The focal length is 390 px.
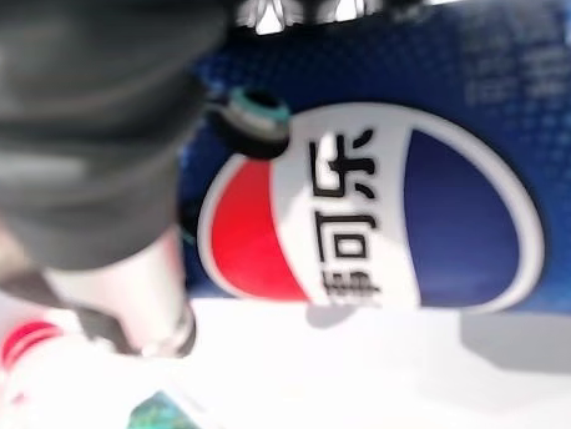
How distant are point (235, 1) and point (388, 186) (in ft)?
0.147

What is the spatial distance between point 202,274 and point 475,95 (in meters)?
0.063

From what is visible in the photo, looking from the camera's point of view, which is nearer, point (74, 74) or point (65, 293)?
point (74, 74)

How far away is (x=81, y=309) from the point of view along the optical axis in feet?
0.236

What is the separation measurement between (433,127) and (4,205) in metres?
0.069

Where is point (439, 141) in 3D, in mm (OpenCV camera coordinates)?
(26, -13, 71)

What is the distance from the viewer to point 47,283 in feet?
0.249

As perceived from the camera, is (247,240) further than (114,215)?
Yes

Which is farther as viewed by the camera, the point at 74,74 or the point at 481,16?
the point at 481,16

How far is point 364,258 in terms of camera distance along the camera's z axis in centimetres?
7.8

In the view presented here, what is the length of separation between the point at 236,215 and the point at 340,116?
0.028 m

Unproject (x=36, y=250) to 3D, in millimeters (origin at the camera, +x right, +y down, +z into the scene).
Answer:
(-40, 6, 60)

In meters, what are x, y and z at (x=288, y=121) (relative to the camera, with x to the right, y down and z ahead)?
(0.001, -0.018, 0.075)

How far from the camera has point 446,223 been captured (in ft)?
0.240

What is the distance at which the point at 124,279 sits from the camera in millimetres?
68

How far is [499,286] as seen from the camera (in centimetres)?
7.6

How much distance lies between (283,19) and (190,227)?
0.160 feet

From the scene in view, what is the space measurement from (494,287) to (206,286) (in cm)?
5.8

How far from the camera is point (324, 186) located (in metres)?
0.075

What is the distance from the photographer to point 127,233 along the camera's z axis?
0.204 feet

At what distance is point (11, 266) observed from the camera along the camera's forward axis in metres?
0.075
